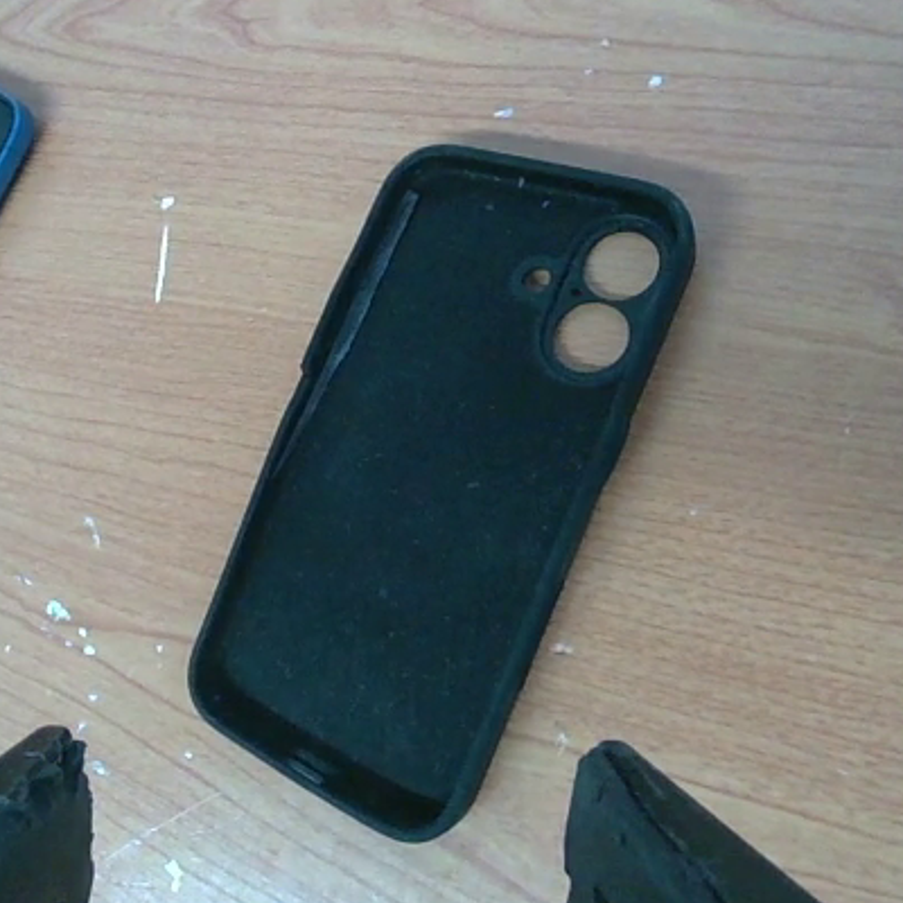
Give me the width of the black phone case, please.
8 cm
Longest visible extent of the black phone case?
15 cm
